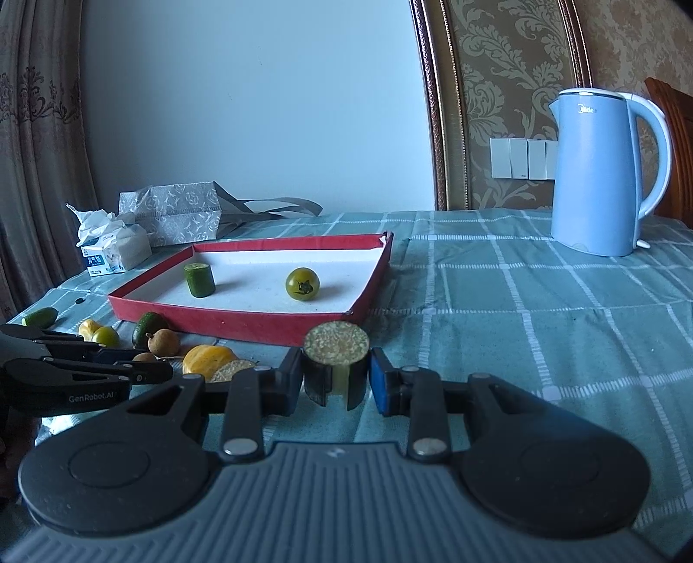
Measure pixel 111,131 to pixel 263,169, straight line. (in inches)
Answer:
27 in
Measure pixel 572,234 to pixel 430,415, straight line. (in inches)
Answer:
17 in
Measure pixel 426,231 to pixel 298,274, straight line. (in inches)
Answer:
10 in
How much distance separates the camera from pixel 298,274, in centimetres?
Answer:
32 cm
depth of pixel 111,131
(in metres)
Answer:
0.91 m
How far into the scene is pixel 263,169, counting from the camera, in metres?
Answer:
0.85 m
